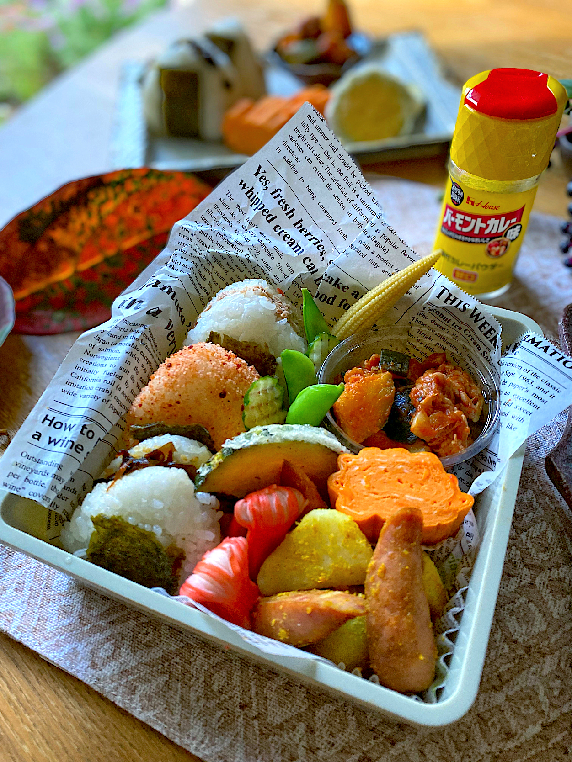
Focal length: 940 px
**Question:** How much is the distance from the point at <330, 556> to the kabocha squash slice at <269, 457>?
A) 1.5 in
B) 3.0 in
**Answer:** A

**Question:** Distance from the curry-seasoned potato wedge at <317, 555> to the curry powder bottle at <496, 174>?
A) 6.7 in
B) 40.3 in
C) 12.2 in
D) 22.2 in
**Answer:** A

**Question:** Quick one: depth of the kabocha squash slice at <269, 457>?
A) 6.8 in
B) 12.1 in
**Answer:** B

